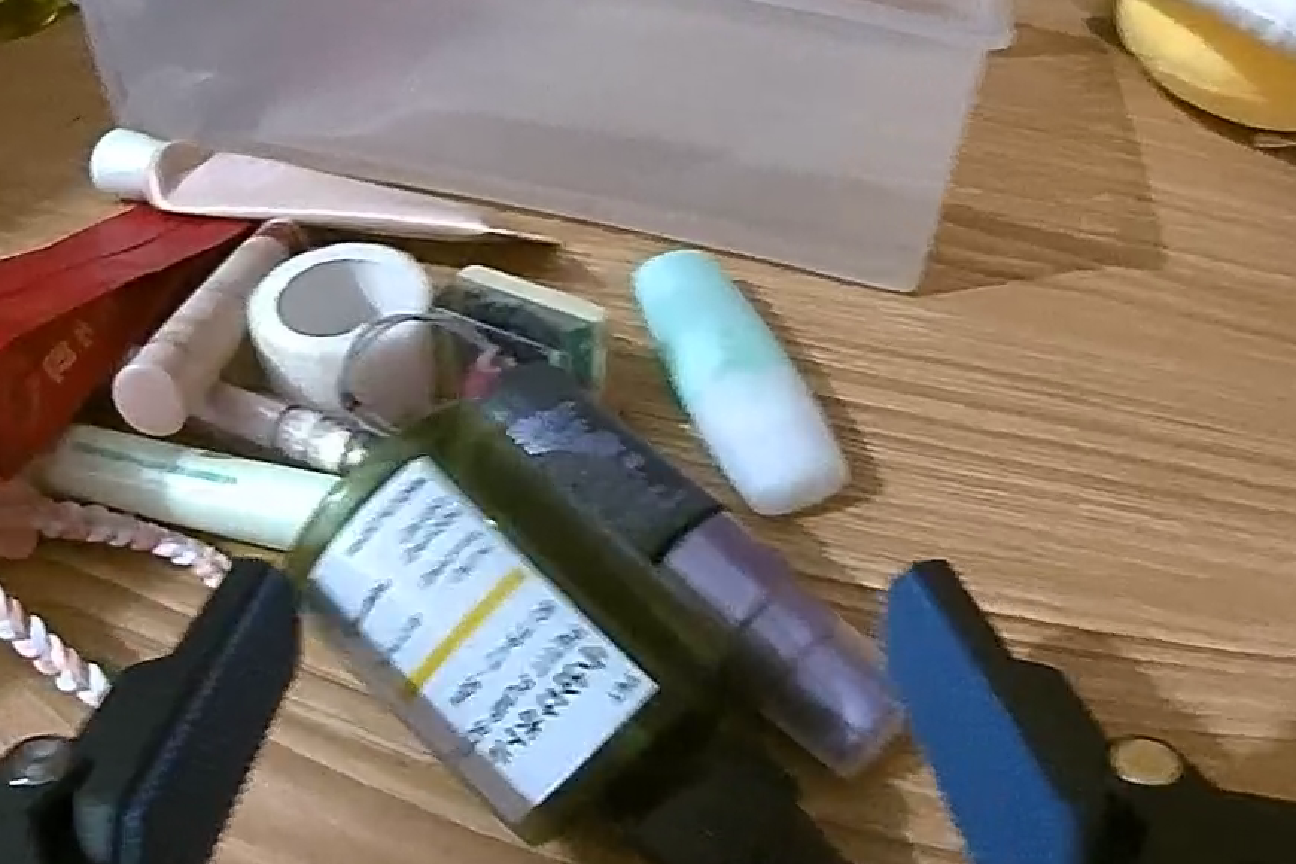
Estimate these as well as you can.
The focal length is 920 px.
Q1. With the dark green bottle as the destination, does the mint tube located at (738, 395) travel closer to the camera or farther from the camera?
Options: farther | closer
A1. closer

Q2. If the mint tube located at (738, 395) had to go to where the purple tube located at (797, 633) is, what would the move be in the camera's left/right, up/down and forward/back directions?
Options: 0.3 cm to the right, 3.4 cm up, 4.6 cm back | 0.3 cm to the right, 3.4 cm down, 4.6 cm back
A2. 0.3 cm to the right, 3.4 cm down, 4.6 cm back

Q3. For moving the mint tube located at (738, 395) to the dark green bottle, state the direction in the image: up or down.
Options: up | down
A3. down

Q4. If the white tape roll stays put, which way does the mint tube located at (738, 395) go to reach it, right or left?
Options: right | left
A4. left

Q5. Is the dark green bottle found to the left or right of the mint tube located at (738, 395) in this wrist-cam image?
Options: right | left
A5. left

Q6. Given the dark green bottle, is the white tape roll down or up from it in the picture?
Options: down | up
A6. up

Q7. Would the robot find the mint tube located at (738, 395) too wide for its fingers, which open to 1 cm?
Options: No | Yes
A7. Yes

